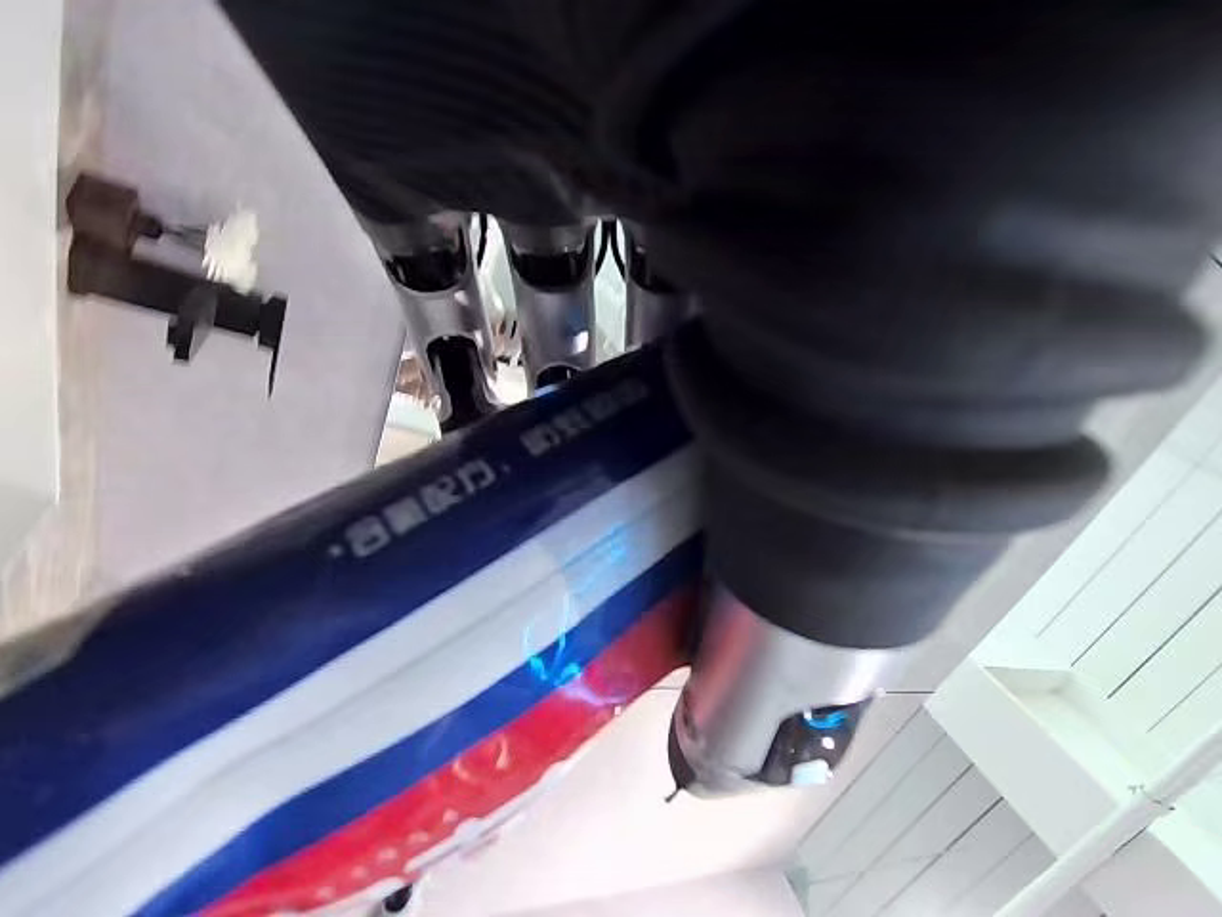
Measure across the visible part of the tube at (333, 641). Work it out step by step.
Real size ≈ 5.7 cm
Edges: (276, 519), (437, 863)
Size in the image = sqrt((437 - 276)^2 + (863 - 519)^2) = 380 px
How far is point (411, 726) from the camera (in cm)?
7.9
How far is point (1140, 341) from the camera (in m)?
0.047
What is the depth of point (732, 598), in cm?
7.6
